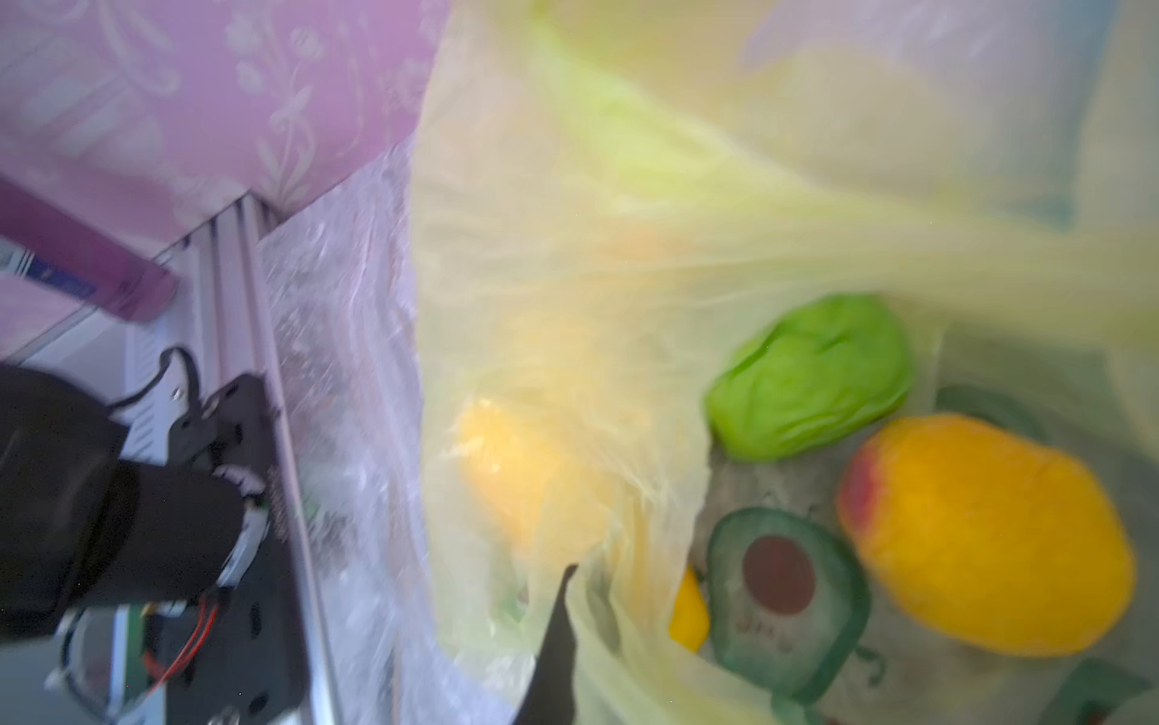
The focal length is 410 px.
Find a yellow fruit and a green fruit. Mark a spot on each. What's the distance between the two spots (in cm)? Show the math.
Yellow fruit: pixel (984, 527), depth ≈ 11.0 cm
Green fruit: pixel (823, 373), depth ≈ 13.5 cm
Offset in the image plane ≈ 4.7 cm
Depth offset = 13.5 − 11.0 = 2.5 cm
Distance = √(offset in the image plane² + depth offset²) = √(4.7² + 2.5²) = 5.3 cm
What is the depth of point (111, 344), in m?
0.354
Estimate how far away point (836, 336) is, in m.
0.136
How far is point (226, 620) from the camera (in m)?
0.212
